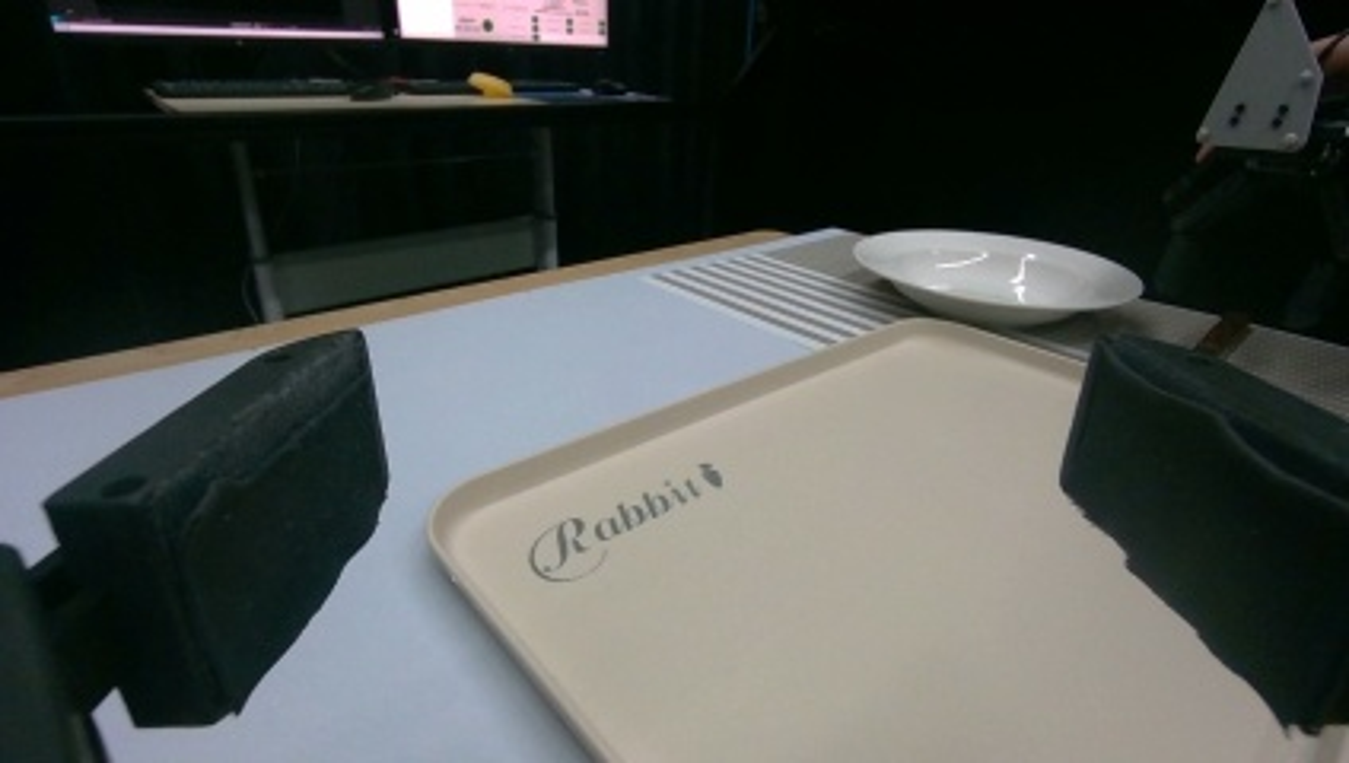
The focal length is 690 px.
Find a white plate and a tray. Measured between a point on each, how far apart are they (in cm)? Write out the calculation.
White plate: at (991, 278), depth ≈ 58.9 cm
Tray: at (790, 577), depth ≈ 26.0 cm
Offset in the image plane ≈ 27.9 cm
Depth offset = 58.9 - 26.0 = 32.9 cm
Distance = √(offset in the image plane² + depth offset²) = √(27.9² + 32.9²) = 43.1 cm
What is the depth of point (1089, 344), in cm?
49.0
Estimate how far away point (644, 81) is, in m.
1.875
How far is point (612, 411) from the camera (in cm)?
38.0
